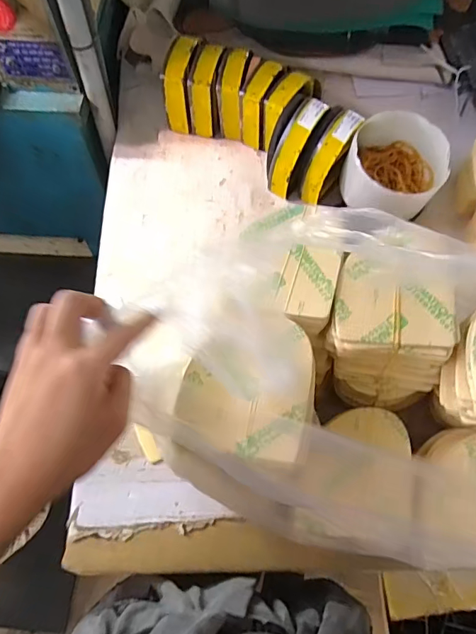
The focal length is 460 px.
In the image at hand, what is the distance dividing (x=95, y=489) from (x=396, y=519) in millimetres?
325

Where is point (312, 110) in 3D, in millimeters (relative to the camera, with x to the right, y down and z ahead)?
(95, -264, 586)

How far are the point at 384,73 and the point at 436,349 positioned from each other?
22.35 inches

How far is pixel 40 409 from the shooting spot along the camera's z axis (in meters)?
0.296

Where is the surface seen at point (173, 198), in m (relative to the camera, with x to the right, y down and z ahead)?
(-0.094, -0.173, 0.672)

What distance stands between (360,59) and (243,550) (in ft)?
2.477

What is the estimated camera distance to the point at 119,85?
75.0cm

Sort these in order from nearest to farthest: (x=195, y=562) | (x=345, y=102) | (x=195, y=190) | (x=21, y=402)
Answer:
(x=21, y=402) < (x=195, y=562) < (x=195, y=190) < (x=345, y=102)

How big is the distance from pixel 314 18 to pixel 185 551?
78.9cm

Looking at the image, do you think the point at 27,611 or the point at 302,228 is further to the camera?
the point at 27,611

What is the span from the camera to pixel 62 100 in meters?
0.636

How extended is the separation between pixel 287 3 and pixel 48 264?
0.860 m

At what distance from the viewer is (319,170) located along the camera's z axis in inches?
24.33

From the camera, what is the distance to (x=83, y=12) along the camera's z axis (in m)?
0.544

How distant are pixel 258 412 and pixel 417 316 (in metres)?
0.165

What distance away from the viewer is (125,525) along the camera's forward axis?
512 millimetres

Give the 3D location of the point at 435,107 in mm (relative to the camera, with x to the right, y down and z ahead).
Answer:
(316, -335, 737)

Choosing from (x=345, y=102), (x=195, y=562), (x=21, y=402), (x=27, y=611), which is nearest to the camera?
(x=21, y=402)

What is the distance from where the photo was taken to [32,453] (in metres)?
0.289

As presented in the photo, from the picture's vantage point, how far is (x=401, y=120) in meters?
0.589

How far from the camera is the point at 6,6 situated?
0.512m

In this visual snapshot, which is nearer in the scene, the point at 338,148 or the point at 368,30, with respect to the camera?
the point at 338,148

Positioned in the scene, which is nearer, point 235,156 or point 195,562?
point 195,562
